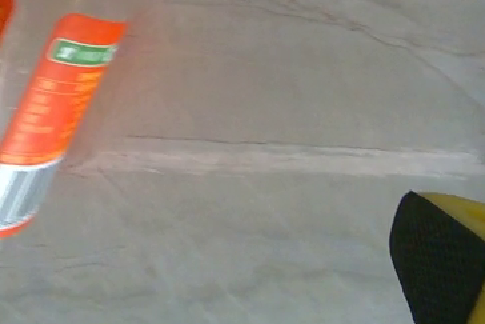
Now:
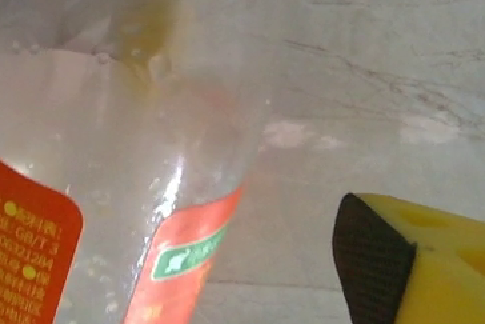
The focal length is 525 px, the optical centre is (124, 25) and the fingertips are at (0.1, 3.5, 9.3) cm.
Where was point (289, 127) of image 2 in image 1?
[188, 13]
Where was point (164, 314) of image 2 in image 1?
[56, 90]
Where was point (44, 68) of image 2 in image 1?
out of view
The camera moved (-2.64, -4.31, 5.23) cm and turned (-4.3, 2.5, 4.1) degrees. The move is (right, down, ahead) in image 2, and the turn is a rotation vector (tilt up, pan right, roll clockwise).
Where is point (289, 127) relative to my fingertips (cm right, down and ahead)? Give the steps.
Match in image 1: (188, 13)
Lens distortion: small
Corrected for the turn = (188, 13) rotated by (4.3, -2.5, -4.1) degrees = (163, -30)
Disparity in y = -30 − 127 = -157 px
Pixels from centre = -30 − 25 = -55 px
Depth = (focal length × move down − pixels from centre × move ahead) ÷ disparity = (525 × (-4.31) − (-55) × 5.23) ÷ (-157) = (-2262.75 − (-287.65)) ÷ (-157) = -1975.1 ÷ (-157) = 12.6 cm
Right of the camera = (x − centre x) × depth ÷ focal length = (289 − 124) × 12.6 ÷ 525 = 4.0 cm
Down from the camera = (y − centre y) × depth ÷ focal length = (127 − 25) × 12.6 ÷ 525 = 2.4 cm
From the fingertips = (right, down, depth) − fingertips = (4.0, 2.4, 12.6) − (0.1, 3.5, 9.3) = (3.9, -1.1, 3.3) cm
Is that point where the fingertips would close? no
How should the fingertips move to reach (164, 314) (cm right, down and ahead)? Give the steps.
Match in image 1: (56, 90)
Lens distortion: small
Corrected for the turn = (56, 90) rotated by (4.3, -2.5, -4.1) degrees = (37, 56)
Disparity in y = 56 − 314 = -258 px
Pixels from centre = 56 − 25 = 31 px
Depth = (focal length × move down − pixels from centre × move ahead) ÷ disparity = (525 × (-4.31) − 31 × 5.23) ÷ (-258) = (-2262.75 − 162.13) ÷ (-258) = -2424.88 ÷ (-258) = 9.4 cm
Right of the camera = (x − centre x) × depth ÷ focal length = (164 − 124) × 9.4 ÷ 525 = 0.7 cm
Down from the camera = (y − centre y) × depth ÷ focal length = (314 − 25) × 9.4 ÷ 525 = 5.2 cm
From the fingertips = (right, down, depth) − fingertips = (0.7, 5.2, 9.4) − (0.1, 3.5, 9.3) = (0.6, 1.7, 0.1) cm
Is that point where the fingertips would close? maybe
